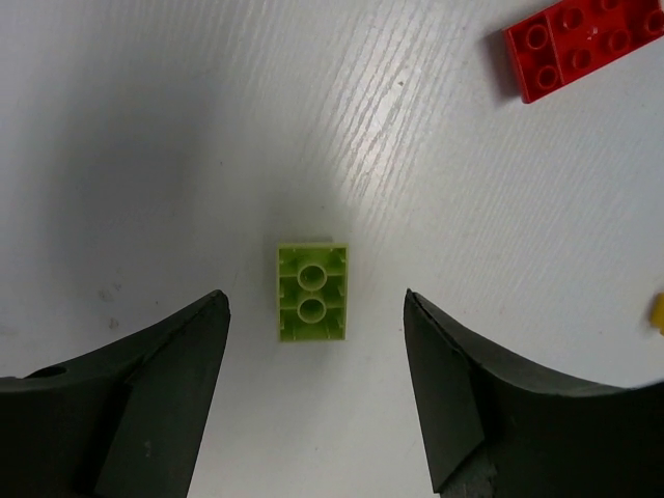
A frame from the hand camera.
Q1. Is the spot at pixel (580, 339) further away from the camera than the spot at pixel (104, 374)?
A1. Yes.

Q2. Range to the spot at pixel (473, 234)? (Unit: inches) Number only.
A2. 8.1

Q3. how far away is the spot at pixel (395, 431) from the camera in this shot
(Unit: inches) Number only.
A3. 9.5

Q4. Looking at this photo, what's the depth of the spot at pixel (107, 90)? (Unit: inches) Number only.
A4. 6.4

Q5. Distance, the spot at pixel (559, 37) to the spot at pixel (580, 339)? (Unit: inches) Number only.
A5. 6.5

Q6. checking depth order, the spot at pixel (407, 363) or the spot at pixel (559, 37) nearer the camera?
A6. spot at pixel (559, 37)

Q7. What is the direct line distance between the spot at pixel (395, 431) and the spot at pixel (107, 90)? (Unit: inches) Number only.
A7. 9.0

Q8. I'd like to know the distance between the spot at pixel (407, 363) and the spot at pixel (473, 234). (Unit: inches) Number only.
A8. 3.1

